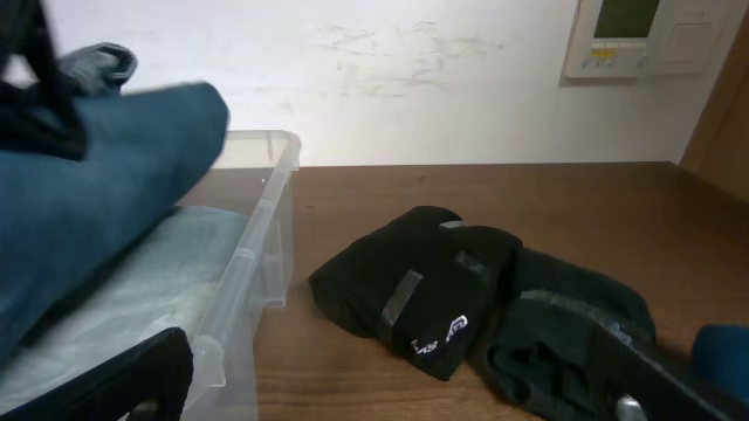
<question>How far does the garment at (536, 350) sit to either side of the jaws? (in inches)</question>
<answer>4.3 in right</answer>
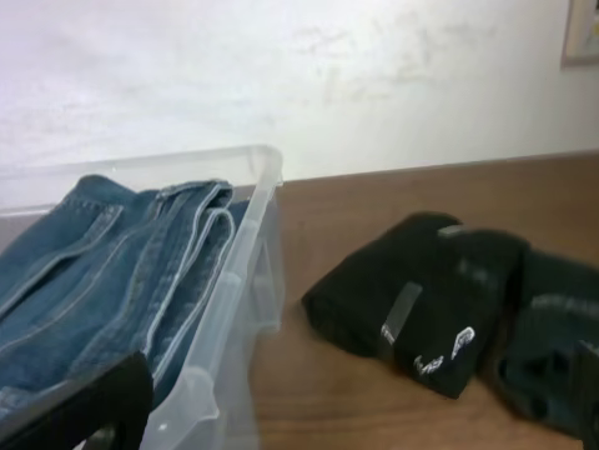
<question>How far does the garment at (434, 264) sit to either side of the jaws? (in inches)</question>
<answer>2.8 in right</answer>
